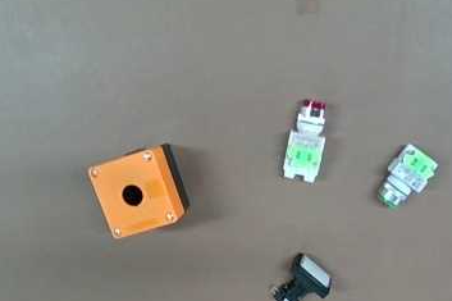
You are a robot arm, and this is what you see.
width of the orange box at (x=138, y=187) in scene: 8.6 centimetres.
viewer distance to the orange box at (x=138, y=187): 49.7 centimetres.
